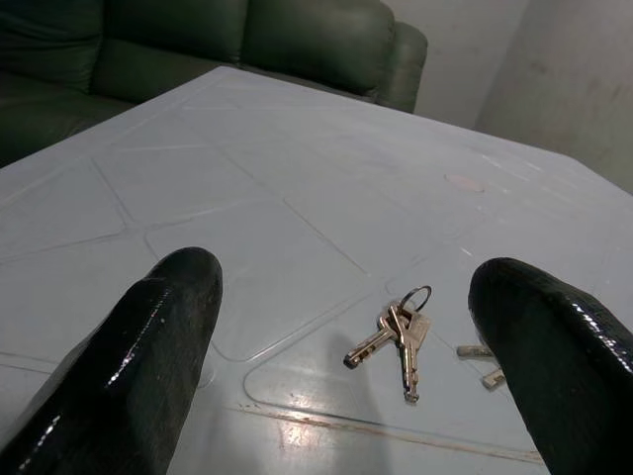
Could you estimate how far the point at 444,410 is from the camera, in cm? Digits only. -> 17.8
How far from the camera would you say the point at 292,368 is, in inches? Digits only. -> 6.9
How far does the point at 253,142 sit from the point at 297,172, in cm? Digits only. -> 7.6
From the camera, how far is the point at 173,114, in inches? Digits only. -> 17.3
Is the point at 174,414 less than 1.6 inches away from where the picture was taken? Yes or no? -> no
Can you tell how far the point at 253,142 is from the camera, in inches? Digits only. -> 16.6
